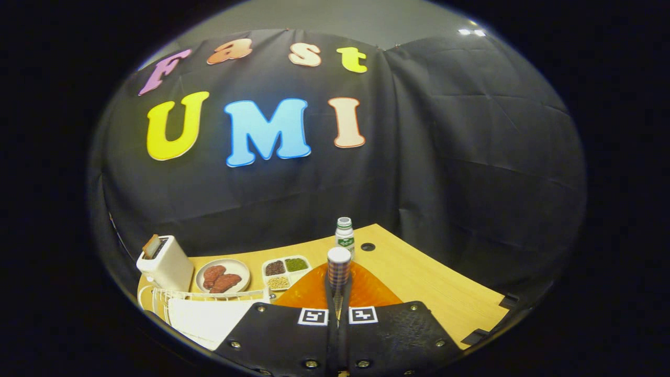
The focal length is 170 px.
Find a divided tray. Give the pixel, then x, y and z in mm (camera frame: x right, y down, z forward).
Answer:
(285, 271), at (-161, 262, 450)

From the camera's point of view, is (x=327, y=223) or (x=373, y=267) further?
(x=327, y=223)

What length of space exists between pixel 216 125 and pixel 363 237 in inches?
30.68

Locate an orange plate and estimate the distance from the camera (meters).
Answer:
(366, 290), 0.092 meters

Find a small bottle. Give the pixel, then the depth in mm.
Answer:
(345, 236), 417 mm

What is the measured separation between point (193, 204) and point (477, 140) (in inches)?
48.73

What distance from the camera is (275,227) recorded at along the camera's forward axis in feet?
2.256

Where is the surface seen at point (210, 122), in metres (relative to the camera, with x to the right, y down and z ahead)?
(-0.499, -0.323, 0.466)

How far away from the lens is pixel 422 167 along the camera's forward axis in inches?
32.72

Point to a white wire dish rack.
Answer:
(172,303)

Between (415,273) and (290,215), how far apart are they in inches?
21.68

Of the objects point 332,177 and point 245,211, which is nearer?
point 245,211

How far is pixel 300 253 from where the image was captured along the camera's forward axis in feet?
1.831

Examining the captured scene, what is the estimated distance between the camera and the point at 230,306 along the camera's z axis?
269mm

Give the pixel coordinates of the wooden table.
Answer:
(434, 288)

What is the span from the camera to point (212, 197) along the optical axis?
1.740 feet

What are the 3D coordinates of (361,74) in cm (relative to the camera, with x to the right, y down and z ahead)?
(13.1, -80.1, 74.9)

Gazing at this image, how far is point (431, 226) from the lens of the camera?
0.842 m

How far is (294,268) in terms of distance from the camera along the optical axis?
462mm

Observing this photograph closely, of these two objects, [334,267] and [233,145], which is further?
[233,145]

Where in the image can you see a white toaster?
(165,264)

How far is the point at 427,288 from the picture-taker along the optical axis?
0.354 metres

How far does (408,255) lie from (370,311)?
1.731 ft
